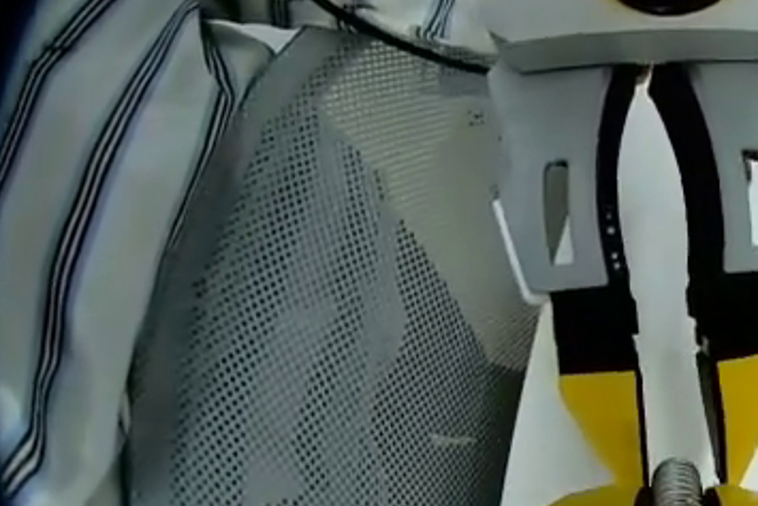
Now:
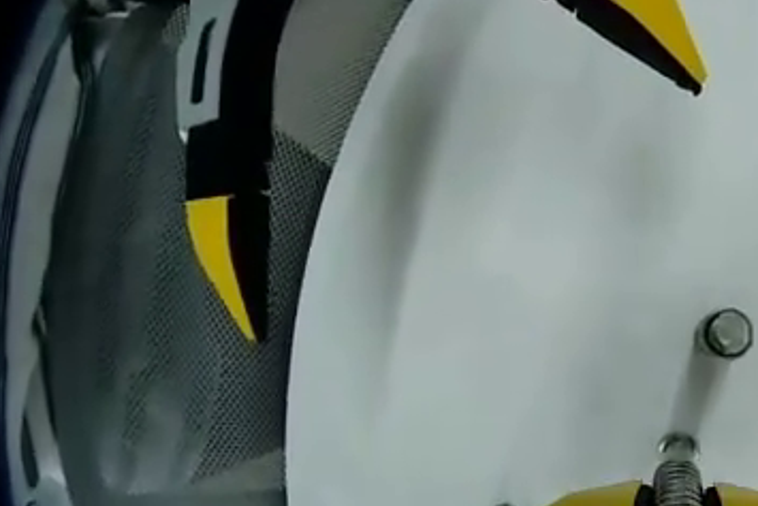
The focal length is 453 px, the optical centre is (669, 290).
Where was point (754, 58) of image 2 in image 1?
out of view
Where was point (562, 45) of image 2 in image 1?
out of view
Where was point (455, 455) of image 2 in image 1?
out of view
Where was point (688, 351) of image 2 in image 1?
out of view
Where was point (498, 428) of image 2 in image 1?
out of view
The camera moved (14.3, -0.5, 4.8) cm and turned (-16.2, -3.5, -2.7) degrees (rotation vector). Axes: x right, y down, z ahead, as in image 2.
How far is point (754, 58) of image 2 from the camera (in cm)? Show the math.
Match in image 1: out of view, so can't triangulate
Depth ≈ 19.7 cm
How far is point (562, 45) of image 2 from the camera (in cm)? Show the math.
Match in image 1: out of view, so can't triangulate
Depth ≈ 20.1 cm
